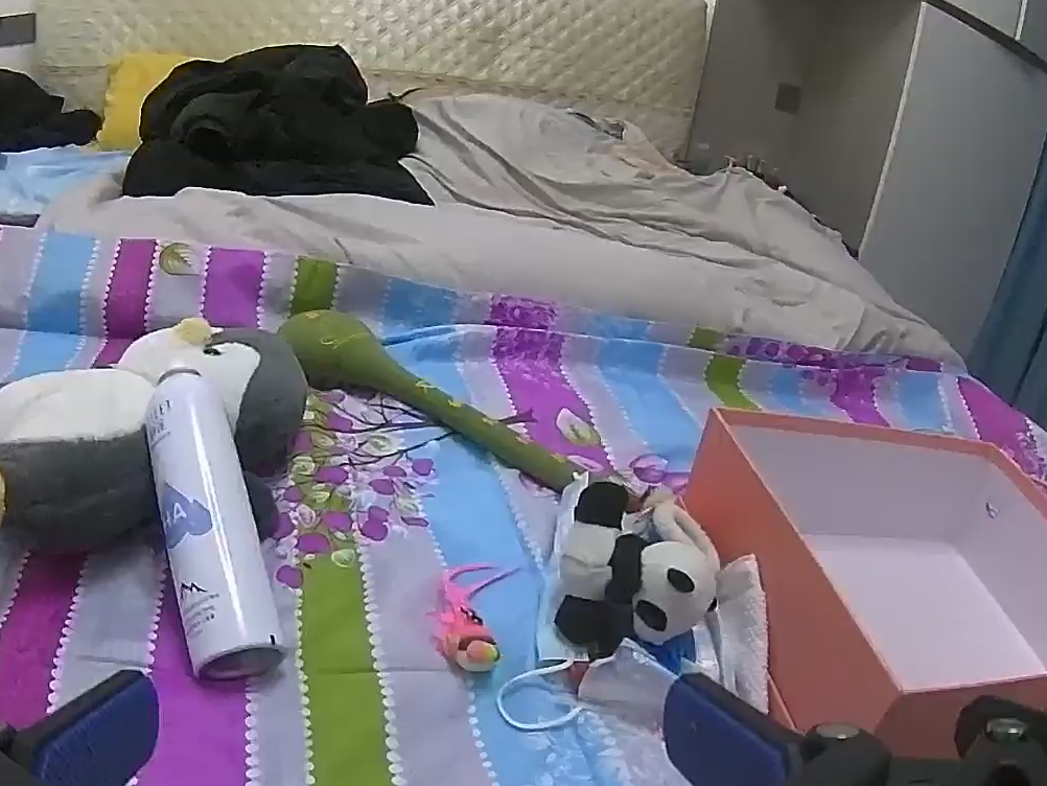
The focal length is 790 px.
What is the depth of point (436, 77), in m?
1.862
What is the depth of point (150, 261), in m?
0.795
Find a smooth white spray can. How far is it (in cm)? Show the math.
Pixel: (211, 531)
Opposite edges: (163, 533), (253, 513)
Apparent span = √((253 - 163)² + (533 - 513)²) = 92 px
Physical span ≈ 5.9 cm
Depth = focal length · physical span / apparent span = 790 · 5.9 / 92 = 50.7 cm
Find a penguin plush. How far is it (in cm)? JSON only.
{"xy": [100, 460], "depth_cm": 49.0}
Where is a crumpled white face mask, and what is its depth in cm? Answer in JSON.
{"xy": [741, 630], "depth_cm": 48.2}
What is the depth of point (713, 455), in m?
0.573
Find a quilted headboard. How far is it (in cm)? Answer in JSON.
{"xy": [372, 10], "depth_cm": 175.2}
